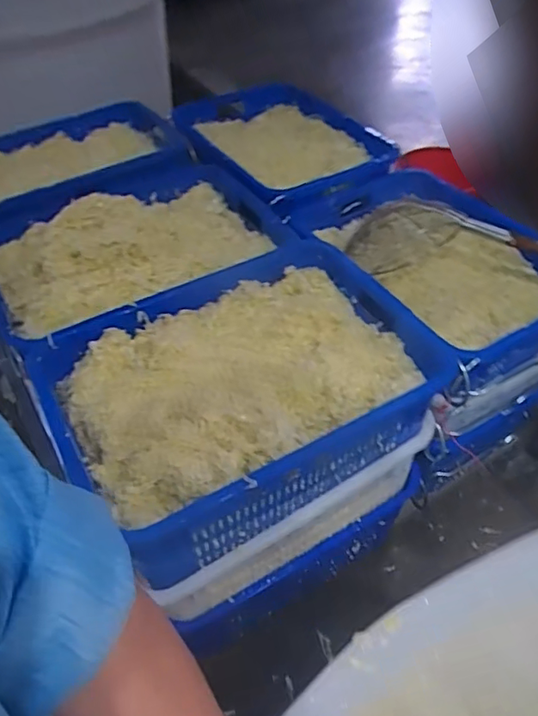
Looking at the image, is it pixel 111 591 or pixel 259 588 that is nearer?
pixel 111 591

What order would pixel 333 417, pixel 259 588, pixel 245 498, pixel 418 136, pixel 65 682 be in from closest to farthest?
1. pixel 65 682
2. pixel 245 498
3. pixel 333 417
4. pixel 259 588
5. pixel 418 136

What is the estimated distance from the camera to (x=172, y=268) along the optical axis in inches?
43.55

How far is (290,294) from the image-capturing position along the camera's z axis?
1028 millimetres

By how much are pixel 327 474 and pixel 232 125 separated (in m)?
1.122

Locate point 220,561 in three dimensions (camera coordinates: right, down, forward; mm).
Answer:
(-74, 311, 849)

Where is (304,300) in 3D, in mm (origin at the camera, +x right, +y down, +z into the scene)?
(65, -103, 1005)

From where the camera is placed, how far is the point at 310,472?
0.807m

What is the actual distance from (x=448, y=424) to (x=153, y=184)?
2.891 ft

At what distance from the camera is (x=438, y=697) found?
86.9 centimetres

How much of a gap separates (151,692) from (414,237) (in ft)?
3.211

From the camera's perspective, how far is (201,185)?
1316 millimetres

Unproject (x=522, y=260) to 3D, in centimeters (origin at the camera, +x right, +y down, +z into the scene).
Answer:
(54.5, -21.0, 119.6)

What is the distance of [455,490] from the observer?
156.3cm

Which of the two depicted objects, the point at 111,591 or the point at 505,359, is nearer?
the point at 111,591

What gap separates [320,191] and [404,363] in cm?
55.1

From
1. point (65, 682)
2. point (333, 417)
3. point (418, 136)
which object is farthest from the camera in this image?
point (418, 136)

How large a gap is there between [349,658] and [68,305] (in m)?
0.869

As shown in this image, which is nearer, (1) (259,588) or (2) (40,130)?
(1) (259,588)

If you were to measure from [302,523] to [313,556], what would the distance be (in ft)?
0.582

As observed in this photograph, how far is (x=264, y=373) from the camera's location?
890 millimetres

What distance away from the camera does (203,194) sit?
51.64 inches

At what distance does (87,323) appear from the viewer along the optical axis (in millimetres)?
939
